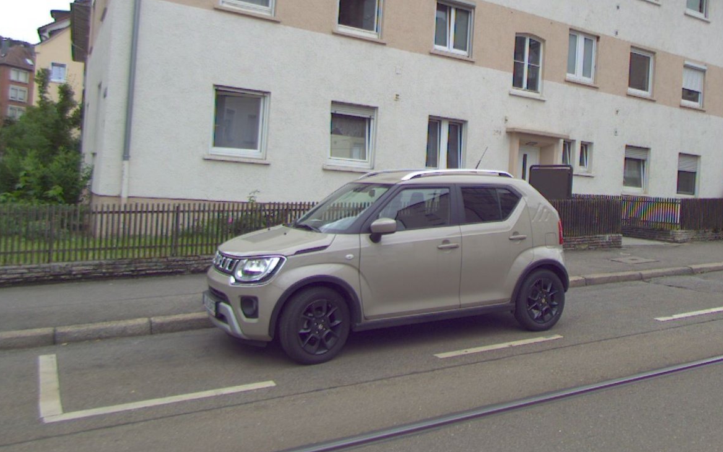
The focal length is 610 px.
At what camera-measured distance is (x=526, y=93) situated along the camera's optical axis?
52.0ft

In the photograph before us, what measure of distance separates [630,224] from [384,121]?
20.7ft

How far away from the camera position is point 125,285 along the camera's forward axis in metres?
7.47

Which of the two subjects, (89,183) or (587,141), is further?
(587,141)

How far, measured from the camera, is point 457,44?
590 inches

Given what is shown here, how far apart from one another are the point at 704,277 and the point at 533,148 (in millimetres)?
8127

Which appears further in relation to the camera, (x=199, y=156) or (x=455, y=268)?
(x=199, y=156)

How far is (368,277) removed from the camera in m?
5.27

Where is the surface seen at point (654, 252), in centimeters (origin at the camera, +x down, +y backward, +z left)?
(49, -1091, -543)

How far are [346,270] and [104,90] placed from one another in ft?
26.9

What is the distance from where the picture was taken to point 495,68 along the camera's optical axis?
15301 millimetres

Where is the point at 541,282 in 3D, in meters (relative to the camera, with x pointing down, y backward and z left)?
(0.56, -6.20, -1.86)

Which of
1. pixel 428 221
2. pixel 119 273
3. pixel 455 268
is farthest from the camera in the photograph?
pixel 119 273

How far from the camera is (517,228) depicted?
6041 millimetres

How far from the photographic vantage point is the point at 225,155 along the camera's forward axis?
1252 centimetres

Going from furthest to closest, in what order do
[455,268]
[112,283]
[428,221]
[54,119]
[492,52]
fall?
1. [54,119]
2. [492,52]
3. [112,283]
4. [428,221]
5. [455,268]

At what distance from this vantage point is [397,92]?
14126 mm

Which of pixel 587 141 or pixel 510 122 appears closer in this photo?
pixel 510 122

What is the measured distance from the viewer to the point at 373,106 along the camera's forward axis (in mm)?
13963

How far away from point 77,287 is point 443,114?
32.3 feet

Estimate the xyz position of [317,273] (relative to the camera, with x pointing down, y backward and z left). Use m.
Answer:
(0.37, -5.08, 0.35)

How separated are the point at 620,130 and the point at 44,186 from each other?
1506 centimetres

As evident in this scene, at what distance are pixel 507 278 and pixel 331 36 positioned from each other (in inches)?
351
